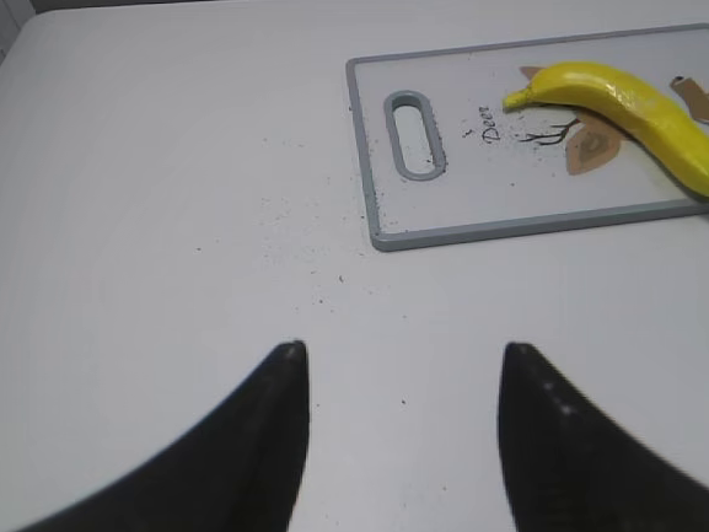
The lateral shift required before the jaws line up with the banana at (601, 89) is 163 mm right.
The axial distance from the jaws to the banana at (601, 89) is 391 mm.
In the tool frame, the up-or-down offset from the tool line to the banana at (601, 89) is 4 mm up.
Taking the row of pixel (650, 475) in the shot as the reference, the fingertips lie above it.
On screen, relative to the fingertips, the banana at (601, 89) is higher.
